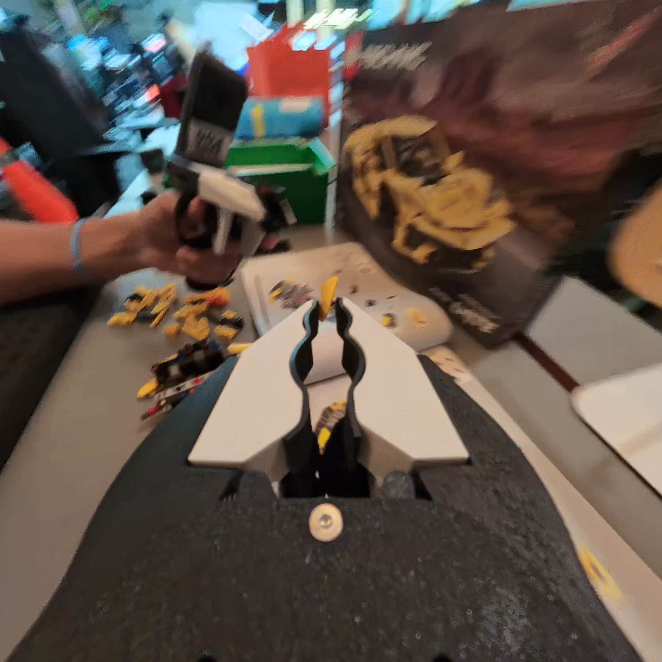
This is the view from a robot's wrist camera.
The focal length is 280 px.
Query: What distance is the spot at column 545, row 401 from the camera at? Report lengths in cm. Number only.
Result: 26.8
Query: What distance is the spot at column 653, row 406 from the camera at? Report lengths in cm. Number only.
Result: 25.9
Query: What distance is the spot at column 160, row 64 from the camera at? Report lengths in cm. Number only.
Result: 262.9
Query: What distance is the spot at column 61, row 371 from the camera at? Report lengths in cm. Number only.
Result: 29.4
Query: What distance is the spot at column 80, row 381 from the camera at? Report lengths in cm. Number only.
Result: 28.5
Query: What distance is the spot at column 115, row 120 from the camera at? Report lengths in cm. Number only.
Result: 351.2
